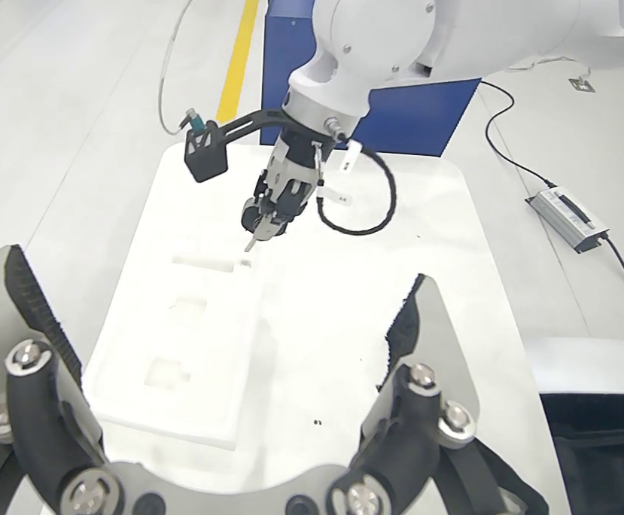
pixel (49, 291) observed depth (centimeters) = 109
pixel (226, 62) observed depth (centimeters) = 208
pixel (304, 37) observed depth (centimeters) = 66
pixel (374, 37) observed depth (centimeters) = 29
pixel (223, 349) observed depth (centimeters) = 45
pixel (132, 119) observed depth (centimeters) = 168
